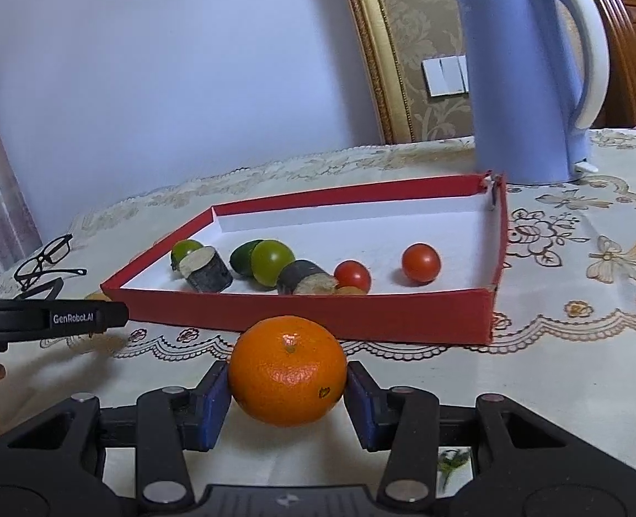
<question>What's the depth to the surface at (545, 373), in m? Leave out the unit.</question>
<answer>0.176</answer>
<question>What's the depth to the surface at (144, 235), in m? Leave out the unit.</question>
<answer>0.571</answer>
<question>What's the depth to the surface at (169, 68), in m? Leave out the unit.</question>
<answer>1.008</answer>
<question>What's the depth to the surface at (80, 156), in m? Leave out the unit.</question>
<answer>1.129</answer>
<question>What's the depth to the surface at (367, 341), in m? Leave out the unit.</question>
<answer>0.237</answer>
